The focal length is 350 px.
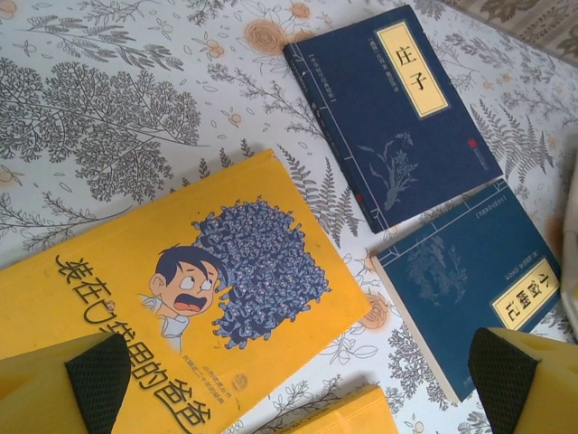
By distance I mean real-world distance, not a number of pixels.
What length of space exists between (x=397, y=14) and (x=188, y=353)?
0.34 meters

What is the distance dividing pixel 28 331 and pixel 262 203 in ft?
0.51

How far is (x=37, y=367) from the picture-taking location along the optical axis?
0.07 m

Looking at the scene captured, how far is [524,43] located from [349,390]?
1.625 feet

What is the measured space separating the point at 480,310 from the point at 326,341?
0.480ft

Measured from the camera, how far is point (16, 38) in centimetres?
24.3

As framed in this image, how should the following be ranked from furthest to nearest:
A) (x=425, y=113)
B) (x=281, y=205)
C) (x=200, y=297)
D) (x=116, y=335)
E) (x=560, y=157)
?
(x=560, y=157) > (x=425, y=113) > (x=281, y=205) > (x=200, y=297) > (x=116, y=335)

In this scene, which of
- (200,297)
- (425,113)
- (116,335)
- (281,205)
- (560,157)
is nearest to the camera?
(116,335)

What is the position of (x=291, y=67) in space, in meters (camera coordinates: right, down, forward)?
(-0.001, -0.134, 0.313)

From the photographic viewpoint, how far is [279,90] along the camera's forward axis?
305 mm

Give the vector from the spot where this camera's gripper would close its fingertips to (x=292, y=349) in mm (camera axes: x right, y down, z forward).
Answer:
(-2, 52, 136)

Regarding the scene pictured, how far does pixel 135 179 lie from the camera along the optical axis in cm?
24.2

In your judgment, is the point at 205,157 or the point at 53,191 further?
the point at 205,157

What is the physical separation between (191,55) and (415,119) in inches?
7.89

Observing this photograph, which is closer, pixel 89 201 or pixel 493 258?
pixel 89 201

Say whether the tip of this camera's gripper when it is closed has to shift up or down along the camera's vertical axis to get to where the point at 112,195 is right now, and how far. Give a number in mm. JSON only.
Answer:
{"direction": "up", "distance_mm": 49}

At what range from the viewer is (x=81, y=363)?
0.247 feet

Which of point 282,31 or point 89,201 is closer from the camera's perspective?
point 89,201

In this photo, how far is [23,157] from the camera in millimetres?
222

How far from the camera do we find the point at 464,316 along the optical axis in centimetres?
28.9

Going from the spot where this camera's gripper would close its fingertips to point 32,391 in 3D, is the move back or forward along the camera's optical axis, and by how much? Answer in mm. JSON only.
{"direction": "back", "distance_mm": 31}

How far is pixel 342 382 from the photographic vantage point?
0.819ft

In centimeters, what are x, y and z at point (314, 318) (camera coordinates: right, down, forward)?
(1.6, 6.9, 24.2)

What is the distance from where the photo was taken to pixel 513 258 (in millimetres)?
325

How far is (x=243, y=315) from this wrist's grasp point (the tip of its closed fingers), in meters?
0.14

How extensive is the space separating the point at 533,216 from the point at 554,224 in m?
0.03

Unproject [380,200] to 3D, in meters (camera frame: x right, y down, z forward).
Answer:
(0.074, -0.014, 0.294)
